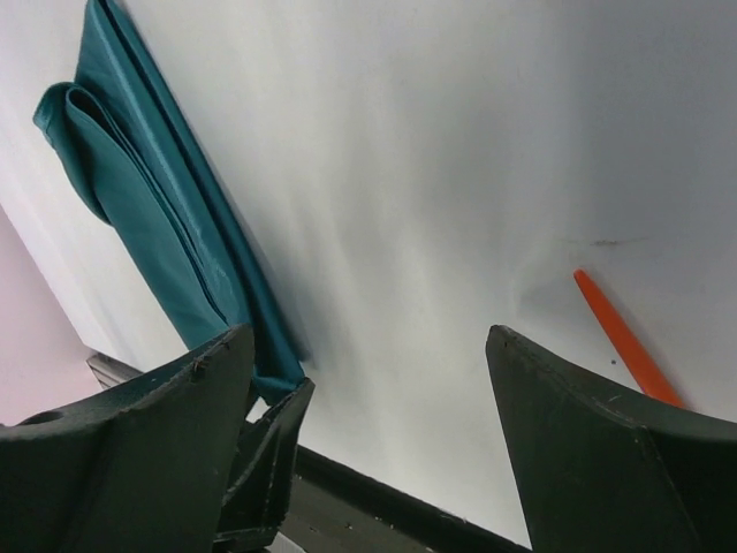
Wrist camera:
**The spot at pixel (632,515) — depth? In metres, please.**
Close to 0.066 metres.

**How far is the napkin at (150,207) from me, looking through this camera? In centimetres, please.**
The depth is 31.4 centimetres.

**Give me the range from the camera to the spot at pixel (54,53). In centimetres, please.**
31.4 centimetres, roughly.

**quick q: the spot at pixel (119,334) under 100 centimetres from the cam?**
Yes.

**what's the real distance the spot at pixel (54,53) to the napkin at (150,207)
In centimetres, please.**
It comes to 12.9 centimetres.

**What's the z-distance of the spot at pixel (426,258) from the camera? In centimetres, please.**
18.0 centimetres from the camera.

